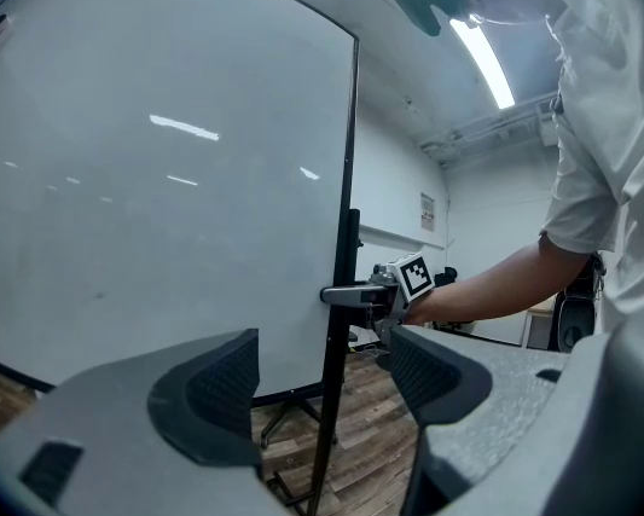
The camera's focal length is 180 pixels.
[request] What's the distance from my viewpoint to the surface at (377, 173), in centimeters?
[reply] 197 cm.
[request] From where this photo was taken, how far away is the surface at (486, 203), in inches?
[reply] 90 in.
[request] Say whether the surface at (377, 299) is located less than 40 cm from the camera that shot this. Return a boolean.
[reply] True
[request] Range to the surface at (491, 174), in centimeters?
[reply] 217 cm.
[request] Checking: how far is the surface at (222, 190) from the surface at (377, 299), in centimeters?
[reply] 27 cm.
